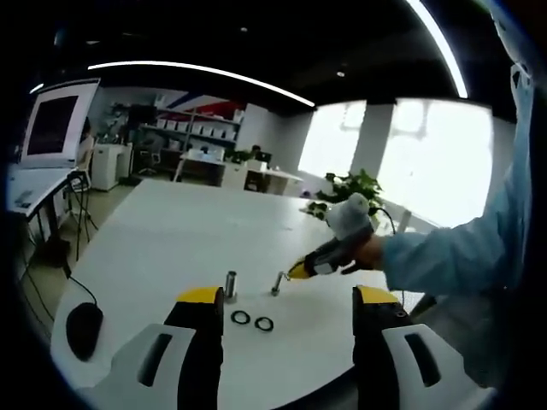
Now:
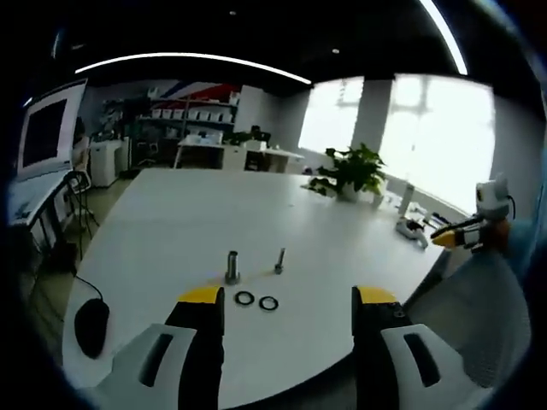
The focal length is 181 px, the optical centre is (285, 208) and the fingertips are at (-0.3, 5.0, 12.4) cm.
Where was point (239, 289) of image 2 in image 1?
[236, 308]
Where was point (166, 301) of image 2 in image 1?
[158, 312]
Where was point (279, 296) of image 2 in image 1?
[275, 318]
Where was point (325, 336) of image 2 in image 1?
[320, 358]
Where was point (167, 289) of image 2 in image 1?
[163, 302]
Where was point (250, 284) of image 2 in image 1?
[247, 305]
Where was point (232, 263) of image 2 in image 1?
[230, 283]
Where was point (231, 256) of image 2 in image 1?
[229, 276]
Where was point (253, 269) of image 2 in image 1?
[250, 290]
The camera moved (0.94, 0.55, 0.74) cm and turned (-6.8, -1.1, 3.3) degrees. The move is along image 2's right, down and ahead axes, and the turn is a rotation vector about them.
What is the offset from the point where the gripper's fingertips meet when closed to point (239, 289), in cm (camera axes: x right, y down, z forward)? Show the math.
In image 1: (236, 308)
Lens distortion: too large to triangulate
Depth ≈ 30.8 cm
Right of the camera ≈ -8.6 cm
Down from the camera ≈ 15.2 cm
Offset = (right, down, depth) - fingertips = (-8.6, 15.2, 30.8) - (-0.3, 5.0, 12.4) = (-8.3, 10.2, 18.4) cm
Between the fingers? no
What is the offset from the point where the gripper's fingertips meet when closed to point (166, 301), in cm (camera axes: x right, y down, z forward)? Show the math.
In image 1: (158, 312)
Lens distortion: too large to triangulate
Depth ≈ 22.8 cm
Right of the camera ≈ -20.3 cm
Down from the camera ≈ 15.8 cm
Offset = (right, down, depth) - fingertips = (-20.3, 15.8, 22.8) - (-0.3, 5.0, 12.4) = (-20.0, 10.8, 10.4) cm
Between the fingers? no
